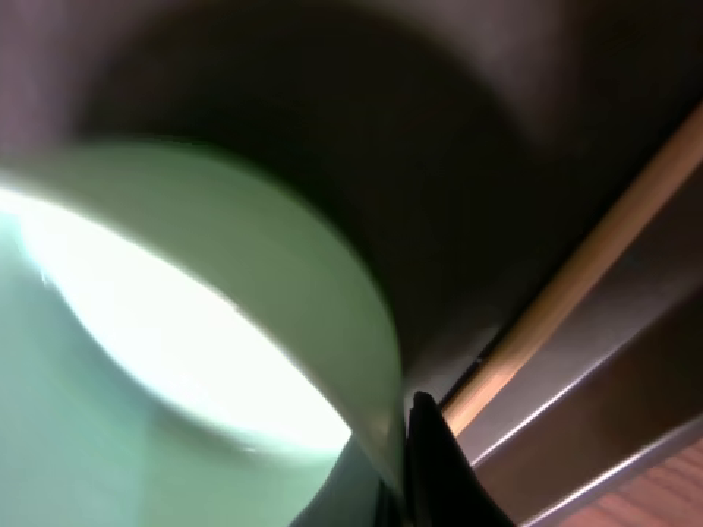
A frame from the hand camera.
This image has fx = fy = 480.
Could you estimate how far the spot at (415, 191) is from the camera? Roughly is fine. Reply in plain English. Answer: The range from the camera to the spot at (415, 191) is 0.09m.
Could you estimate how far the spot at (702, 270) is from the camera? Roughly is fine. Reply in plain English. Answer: The range from the camera to the spot at (702, 270) is 0.08m.
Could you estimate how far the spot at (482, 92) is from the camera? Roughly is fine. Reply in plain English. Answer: The range from the camera to the spot at (482, 92) is 0.08m.
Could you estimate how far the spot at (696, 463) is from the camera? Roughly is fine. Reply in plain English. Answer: The range from the camera to the spot at (696, 463) is 0.11m.
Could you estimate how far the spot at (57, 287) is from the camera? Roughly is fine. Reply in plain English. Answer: The range from the camera to the spot at (57, 287) is 0.13m.
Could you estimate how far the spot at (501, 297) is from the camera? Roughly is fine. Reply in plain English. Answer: The range from the camera to the spot at (501, 297) is 0.10m.
